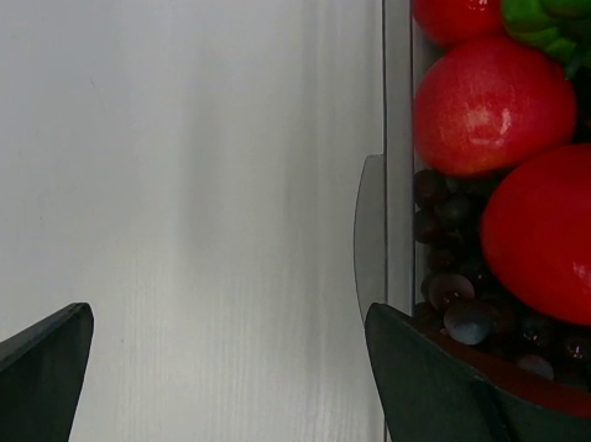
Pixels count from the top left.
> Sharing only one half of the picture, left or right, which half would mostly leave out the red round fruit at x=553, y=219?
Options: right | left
left
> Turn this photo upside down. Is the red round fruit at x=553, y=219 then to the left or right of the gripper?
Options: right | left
left
